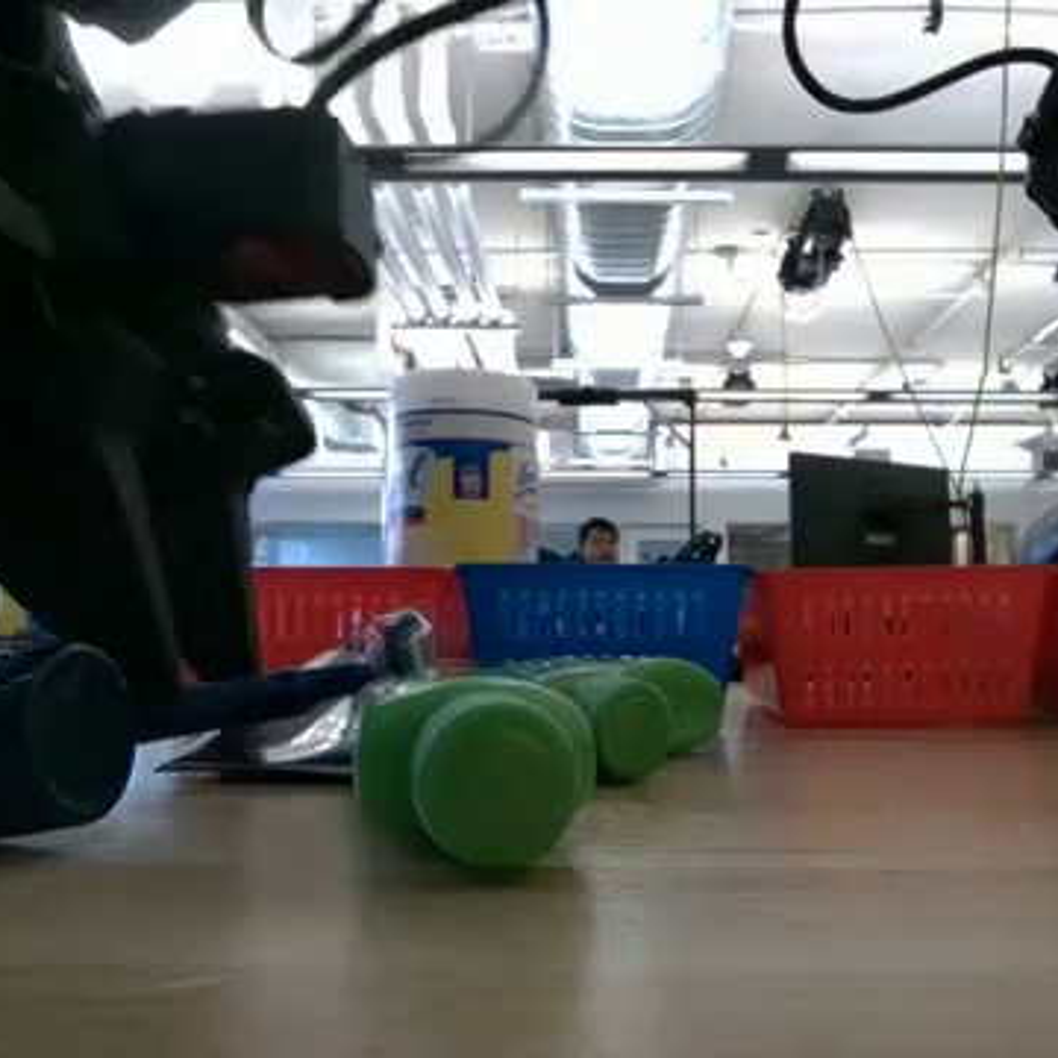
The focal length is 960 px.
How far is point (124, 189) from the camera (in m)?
0.215
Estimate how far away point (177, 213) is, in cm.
21.6
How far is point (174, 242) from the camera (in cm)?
23.0
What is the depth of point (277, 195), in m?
0.217
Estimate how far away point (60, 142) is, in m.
0.216
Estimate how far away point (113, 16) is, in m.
0.232
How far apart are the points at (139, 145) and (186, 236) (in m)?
0.021
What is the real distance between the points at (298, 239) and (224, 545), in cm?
8.1
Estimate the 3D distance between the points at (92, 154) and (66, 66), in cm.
4.8
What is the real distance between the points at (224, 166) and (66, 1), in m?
0.067
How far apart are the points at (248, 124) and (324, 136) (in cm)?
1.7
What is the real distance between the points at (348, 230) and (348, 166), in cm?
1.8
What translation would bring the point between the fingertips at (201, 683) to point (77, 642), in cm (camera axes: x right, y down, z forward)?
-1.4, -1.3, -2.7
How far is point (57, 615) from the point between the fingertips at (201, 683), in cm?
3.8
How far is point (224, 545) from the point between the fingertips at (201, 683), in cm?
4.4
